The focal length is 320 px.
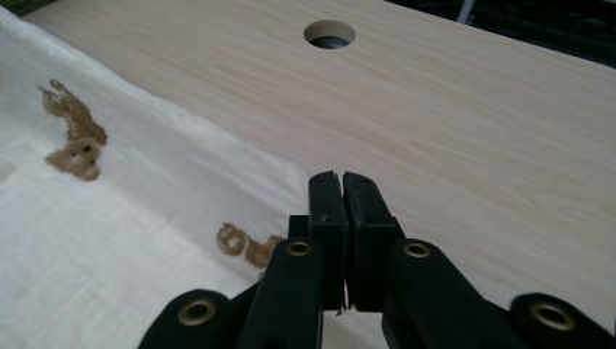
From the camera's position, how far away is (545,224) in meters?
0.187

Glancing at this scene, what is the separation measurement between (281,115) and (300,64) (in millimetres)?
63

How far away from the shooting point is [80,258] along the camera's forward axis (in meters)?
0.181

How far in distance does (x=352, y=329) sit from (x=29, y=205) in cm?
21.4

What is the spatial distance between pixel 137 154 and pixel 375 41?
22.5cm

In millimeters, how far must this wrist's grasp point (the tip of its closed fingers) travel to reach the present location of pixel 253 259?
87

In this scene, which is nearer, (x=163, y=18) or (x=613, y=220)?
(x=613, y=220)

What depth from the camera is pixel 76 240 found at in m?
0.188

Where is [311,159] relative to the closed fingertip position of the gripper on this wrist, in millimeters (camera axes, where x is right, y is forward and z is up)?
(-6, 106, 17)

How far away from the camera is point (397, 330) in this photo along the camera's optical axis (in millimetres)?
68

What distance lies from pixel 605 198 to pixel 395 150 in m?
0.131

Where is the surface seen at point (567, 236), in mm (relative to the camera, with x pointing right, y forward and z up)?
(152, 183, -36)

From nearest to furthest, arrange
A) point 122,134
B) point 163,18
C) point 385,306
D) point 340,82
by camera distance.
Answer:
point 385,306 < point 122,134 < point 340,82 < point 163,18

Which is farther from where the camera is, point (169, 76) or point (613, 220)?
point (169, 76)

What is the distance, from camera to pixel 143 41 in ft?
0.988

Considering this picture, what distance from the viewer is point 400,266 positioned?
6.5 centimetres

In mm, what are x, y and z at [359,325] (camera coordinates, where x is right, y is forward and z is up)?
(26, 159, -76)

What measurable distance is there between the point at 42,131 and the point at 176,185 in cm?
12.5

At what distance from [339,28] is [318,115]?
5.13 inches

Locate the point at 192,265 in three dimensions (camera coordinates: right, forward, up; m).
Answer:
(-0.065, 0.178, -0.051)

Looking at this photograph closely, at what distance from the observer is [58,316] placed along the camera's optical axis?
164 millimetres

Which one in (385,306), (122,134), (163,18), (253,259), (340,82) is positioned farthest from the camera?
(163,18)

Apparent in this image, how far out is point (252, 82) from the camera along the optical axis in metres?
0.265

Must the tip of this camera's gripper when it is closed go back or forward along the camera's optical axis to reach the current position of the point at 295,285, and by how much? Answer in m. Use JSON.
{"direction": "back", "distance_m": 0.053}

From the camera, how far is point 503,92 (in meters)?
0.251

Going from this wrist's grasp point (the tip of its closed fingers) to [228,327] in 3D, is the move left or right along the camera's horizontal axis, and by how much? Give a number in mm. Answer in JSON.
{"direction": "left", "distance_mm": 23}
